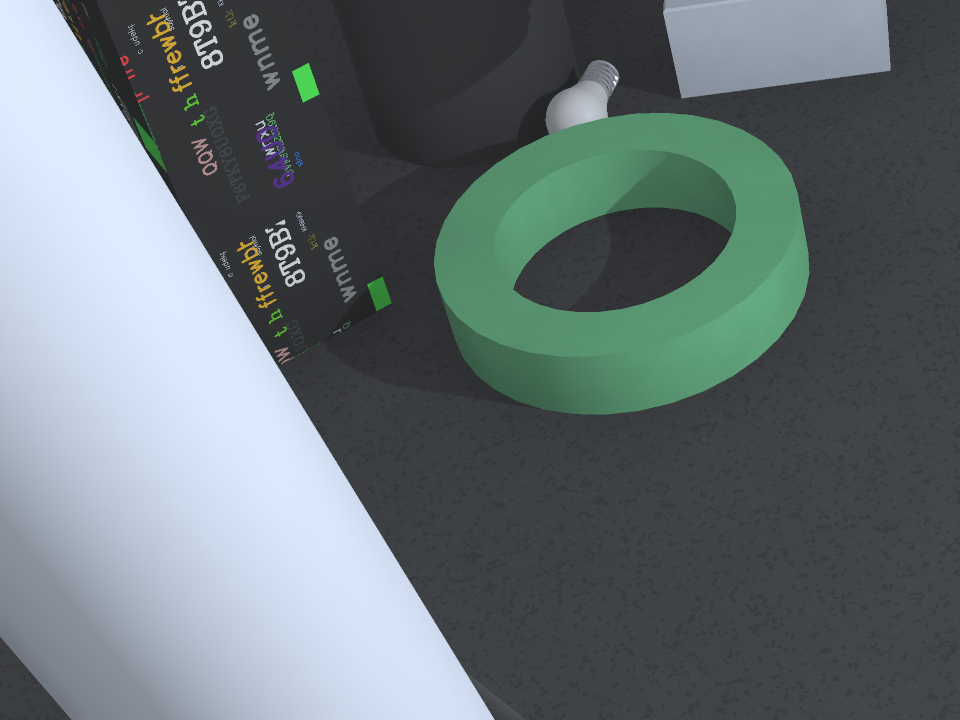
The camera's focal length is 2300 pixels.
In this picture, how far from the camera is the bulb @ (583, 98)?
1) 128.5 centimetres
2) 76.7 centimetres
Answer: 2
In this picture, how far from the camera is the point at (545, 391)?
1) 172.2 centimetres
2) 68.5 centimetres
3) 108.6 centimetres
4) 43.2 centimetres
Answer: 2
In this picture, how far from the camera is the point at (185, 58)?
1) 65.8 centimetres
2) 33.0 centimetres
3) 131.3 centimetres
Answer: 1
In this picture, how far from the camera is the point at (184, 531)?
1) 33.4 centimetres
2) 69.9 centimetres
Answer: 1
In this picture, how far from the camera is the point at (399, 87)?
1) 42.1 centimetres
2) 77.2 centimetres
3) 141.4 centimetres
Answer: 2
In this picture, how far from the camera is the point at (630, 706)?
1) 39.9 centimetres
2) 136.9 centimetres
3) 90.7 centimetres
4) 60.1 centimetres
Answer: 4
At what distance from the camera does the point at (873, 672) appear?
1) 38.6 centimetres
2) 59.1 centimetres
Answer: 2
